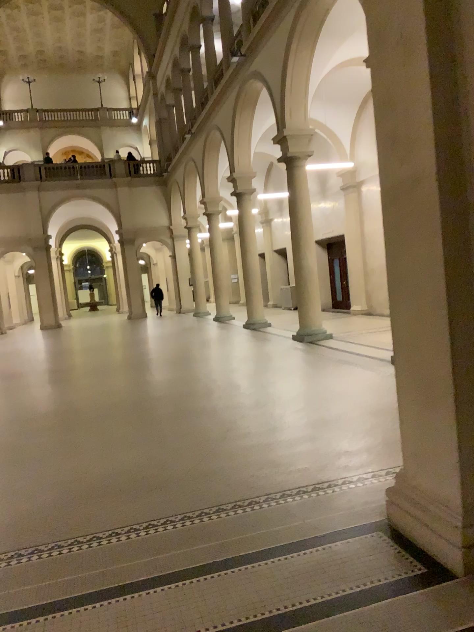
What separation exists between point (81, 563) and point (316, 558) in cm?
140

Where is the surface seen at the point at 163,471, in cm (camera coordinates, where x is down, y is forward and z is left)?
(140, 453, 63)

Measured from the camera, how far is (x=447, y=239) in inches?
105

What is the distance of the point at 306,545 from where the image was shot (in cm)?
309

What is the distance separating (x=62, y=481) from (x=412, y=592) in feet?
9.98

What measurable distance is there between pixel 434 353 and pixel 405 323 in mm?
302

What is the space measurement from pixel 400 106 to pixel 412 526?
2358mm

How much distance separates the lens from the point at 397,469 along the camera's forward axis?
366cm

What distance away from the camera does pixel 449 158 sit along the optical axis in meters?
2.66

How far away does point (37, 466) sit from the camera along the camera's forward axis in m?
4.87

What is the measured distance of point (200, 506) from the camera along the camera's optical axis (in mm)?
3787

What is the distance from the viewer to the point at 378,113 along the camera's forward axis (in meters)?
3.06

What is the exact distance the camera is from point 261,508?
12.0 feet

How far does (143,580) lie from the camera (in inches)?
114

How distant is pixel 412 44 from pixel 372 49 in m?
0.47

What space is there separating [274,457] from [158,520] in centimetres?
131

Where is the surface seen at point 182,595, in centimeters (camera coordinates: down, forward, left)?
(149, 273, 28)

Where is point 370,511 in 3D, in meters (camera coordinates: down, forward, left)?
(1.32, 3.42, -0.88)
